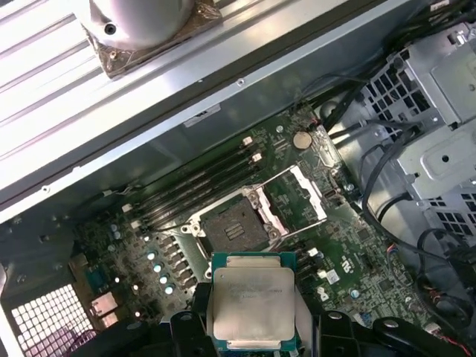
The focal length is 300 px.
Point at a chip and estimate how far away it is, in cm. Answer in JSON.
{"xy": [235, 230], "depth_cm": 32.0}
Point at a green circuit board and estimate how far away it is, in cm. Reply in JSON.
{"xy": [354, 282], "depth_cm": 31.7}
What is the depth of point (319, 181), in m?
0.326
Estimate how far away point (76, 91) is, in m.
0.366
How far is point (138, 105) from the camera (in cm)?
36.3
